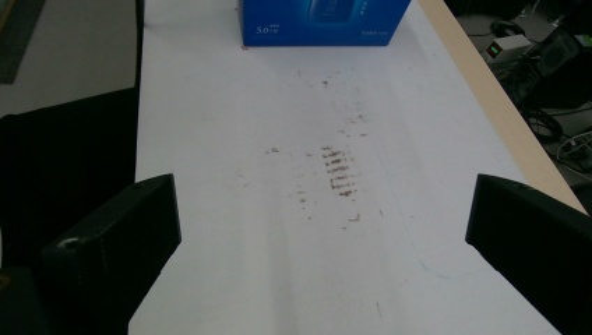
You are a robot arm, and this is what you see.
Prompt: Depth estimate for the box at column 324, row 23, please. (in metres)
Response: About 0.454 metres.

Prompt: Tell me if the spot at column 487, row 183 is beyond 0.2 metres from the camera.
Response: no

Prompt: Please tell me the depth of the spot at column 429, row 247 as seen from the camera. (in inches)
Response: Roughly 13.8 inches from the viewpoint.

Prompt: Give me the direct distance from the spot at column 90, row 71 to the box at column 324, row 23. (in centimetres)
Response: Straight line: 113.5 centimetres.

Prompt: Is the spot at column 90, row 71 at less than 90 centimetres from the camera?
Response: no

